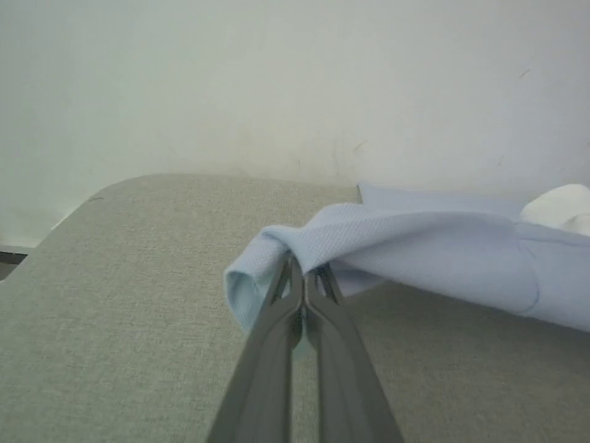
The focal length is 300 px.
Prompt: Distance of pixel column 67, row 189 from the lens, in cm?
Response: 59.5

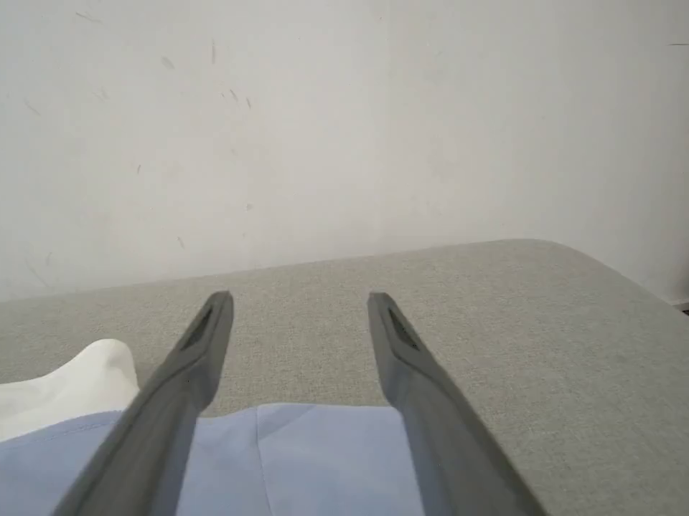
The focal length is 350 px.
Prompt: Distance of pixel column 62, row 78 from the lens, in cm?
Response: 41.8

